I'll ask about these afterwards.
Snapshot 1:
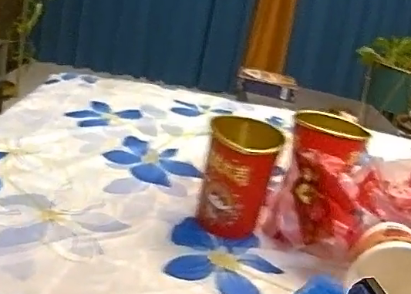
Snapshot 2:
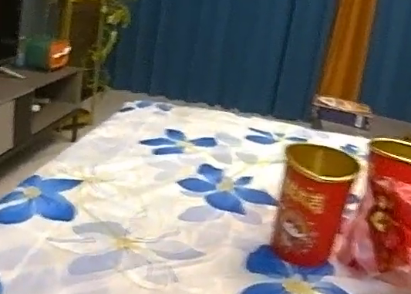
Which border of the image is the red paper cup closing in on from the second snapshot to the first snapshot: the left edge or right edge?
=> Left edge.
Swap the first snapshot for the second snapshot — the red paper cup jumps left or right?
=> Right.
